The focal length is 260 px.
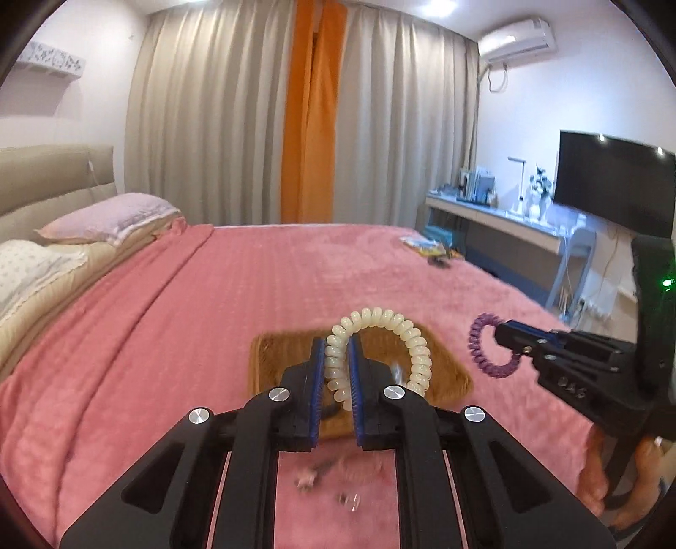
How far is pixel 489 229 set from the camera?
1.947 metres

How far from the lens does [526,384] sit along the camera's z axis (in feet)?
1.147

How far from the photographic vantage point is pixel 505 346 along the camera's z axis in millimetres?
169

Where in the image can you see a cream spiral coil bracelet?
(395, 323)

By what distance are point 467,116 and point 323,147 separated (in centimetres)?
147.9

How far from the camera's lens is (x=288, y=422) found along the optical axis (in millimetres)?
72

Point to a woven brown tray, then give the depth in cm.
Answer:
(270, 359), 37.8 cm

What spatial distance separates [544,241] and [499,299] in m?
0.729

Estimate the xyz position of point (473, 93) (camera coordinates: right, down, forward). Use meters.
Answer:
(1.324, -1.819, 1.798)

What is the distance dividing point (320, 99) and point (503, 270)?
1999 mm

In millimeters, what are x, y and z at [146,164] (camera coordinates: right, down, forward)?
(-1551, -930, 1534)

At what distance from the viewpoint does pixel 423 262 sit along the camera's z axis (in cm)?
93.7

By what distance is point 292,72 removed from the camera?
1.516 m

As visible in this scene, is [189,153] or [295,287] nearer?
[295,287]

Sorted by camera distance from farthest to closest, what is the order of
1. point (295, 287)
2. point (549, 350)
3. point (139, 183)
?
point (139, 183)
point (295, 287)
point (549, 350)

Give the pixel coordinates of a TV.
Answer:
(612, 186)

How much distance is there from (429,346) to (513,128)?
2.218 metres

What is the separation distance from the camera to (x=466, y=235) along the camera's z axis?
2.254 m

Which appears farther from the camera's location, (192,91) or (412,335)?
(192,91)

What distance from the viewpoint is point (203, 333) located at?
0.458 metres
